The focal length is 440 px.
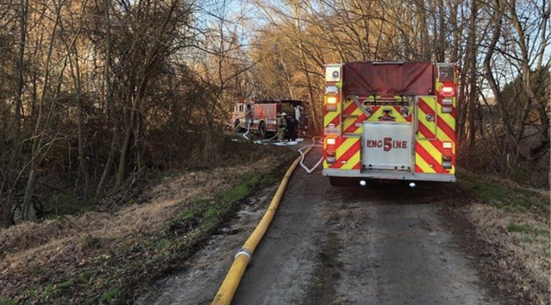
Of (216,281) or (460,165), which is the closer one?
(216,281)

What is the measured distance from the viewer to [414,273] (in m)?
4.52

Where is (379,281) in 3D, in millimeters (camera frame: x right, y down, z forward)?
(1029, 1277, 4336)

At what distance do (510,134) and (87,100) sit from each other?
44.9ft

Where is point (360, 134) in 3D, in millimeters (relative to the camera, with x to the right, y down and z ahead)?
(1487, -319, 7664)

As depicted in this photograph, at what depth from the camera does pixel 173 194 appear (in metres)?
10.1

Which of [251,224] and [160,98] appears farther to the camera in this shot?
[160,98]

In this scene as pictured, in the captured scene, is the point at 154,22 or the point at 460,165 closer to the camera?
the point at 154,22

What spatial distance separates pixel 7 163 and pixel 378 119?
34.6 ft

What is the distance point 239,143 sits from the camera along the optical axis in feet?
55.7

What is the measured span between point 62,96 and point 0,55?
1802 mm

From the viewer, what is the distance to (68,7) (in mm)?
10570

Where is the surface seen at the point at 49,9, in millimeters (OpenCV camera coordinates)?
(-5324, -3358, 10312)

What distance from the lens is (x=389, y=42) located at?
16.6 m

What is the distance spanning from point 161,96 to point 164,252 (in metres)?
10.5

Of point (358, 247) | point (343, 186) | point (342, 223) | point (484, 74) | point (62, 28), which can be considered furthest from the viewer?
point (484, 74)

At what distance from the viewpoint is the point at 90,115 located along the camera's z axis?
1424 centimetres

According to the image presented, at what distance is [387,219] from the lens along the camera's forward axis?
6617 millimetres

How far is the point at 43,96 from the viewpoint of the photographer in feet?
35.7

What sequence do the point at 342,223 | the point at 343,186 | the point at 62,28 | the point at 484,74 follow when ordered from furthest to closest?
the point at 484,74 → the point at 62,28 → the point at 343,186 → the point at 342,223

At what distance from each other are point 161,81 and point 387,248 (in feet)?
36.9

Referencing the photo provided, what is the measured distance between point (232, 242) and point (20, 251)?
4312 millimetres

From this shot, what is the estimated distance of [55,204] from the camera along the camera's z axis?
12969mm
